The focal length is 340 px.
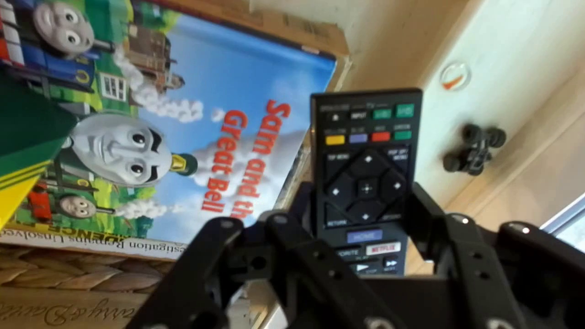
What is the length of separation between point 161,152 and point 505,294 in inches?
8.42

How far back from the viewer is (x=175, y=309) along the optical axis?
0.267 ft

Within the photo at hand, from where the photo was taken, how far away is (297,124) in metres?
0.225

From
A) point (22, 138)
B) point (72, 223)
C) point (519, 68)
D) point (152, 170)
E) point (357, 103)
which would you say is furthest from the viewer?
point (72, 223)

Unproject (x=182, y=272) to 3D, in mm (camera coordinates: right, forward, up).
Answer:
(-32, 94, -30)

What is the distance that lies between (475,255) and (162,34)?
176 mm

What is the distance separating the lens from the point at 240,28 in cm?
18.3

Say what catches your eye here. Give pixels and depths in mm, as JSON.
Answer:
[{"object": "small black four-wheeled toy", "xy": [475, 148], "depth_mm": 226}]

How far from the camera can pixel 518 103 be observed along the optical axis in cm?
21.3

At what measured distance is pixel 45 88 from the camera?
0.195 m

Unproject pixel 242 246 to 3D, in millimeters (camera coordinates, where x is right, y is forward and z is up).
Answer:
(-17, 110, -26)

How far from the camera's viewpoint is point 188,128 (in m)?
0.220

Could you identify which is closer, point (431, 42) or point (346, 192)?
point (346, 192)

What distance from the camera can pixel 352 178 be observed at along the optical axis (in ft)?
0.465

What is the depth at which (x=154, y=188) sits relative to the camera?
0.257m

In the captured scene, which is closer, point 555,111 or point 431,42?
point 555,111

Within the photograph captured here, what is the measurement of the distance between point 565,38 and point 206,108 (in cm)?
20.9

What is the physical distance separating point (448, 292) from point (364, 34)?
0.685ft
